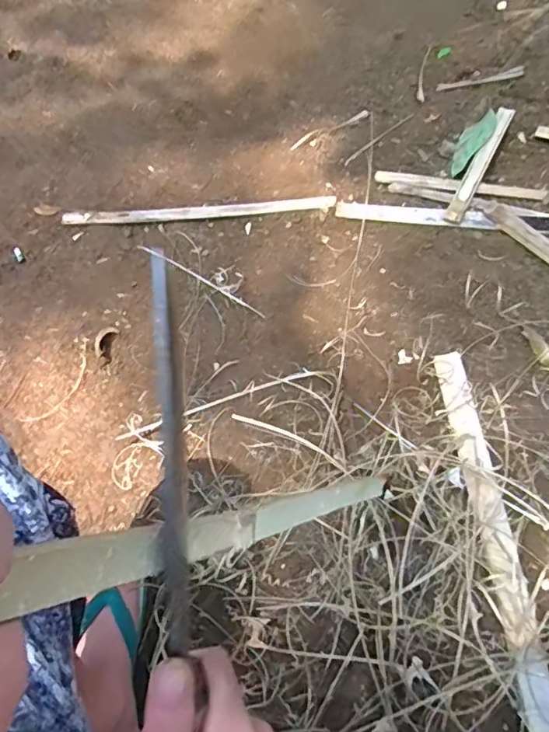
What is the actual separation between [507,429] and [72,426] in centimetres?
62.2

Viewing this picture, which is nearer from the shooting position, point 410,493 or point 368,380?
point 410,493

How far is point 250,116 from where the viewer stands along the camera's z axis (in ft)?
3.499

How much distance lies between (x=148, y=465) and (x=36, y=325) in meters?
0.303

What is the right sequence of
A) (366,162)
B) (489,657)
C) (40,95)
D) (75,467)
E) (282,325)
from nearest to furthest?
(489,657) → (75,467) → (282,325) → (366,162) → (40,95)

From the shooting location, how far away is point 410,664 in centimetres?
65.5

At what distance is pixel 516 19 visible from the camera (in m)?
1.037

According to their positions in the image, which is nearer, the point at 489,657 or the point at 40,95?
the point at 489,657

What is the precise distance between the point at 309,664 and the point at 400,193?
716 millimetres

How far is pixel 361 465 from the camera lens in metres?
0.753

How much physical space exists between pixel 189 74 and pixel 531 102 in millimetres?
667

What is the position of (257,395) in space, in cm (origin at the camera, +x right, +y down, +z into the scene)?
(-2.5, 4.4, 80.6)

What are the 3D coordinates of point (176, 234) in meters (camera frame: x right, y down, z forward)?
(-0.171, -0.229, 0.953)

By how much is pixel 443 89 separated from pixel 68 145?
717 millimetres

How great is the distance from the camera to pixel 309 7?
1190 millimetres

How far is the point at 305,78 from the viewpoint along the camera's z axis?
108.6 cm

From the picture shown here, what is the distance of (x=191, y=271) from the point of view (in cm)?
90.7

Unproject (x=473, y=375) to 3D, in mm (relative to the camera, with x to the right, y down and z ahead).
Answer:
(289, 14, 798)

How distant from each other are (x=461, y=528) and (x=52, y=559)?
59.6 cm

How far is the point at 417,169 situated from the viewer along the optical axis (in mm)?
954

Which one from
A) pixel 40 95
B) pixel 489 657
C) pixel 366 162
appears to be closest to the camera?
pixel 489 657

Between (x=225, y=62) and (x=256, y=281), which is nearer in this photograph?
(x=256, y=281)

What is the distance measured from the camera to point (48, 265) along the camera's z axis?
935 millimetres
